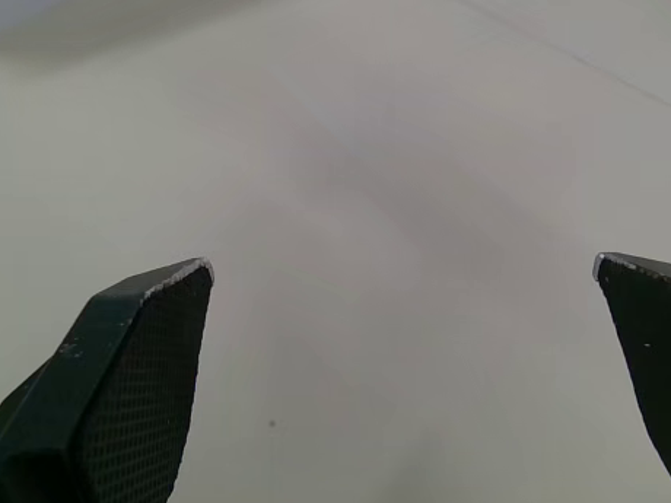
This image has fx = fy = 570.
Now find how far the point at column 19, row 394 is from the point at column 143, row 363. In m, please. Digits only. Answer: 0.014
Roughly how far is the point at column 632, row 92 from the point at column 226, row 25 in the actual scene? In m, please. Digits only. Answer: 0.189
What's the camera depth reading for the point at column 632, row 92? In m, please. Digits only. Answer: 0.252
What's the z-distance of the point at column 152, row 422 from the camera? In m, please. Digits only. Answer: 0.075
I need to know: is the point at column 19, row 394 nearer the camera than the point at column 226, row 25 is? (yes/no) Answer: Yes
